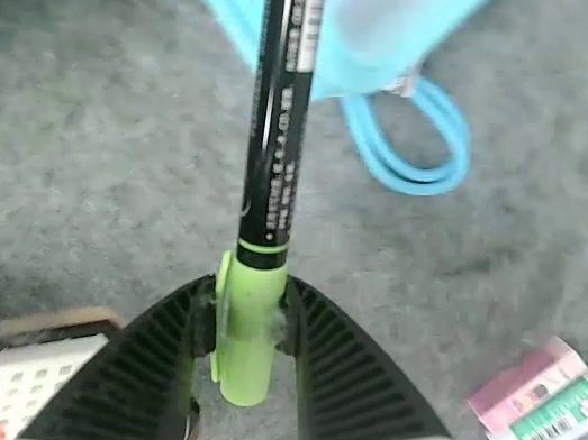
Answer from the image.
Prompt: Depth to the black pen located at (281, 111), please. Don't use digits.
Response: four inches

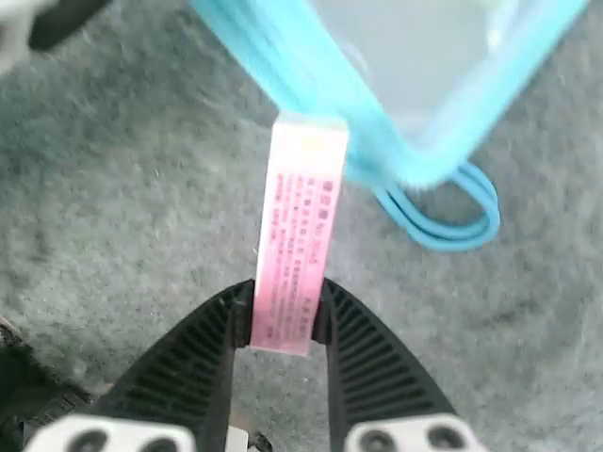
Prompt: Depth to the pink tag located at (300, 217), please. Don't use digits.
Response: four inches

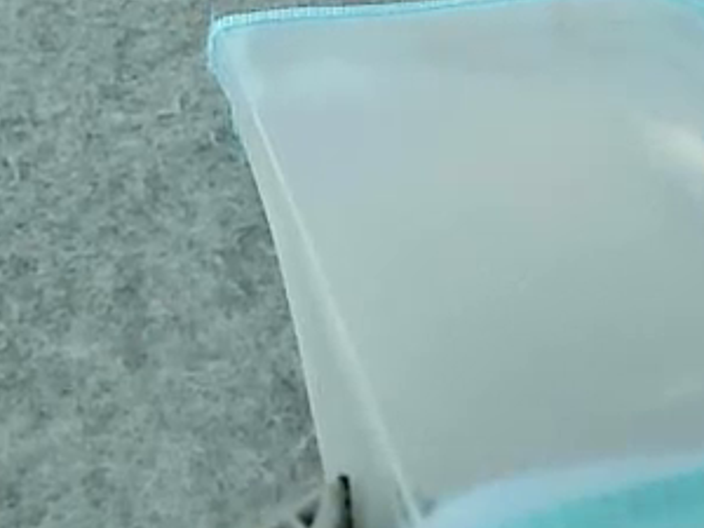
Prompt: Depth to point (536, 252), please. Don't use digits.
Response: eight inches

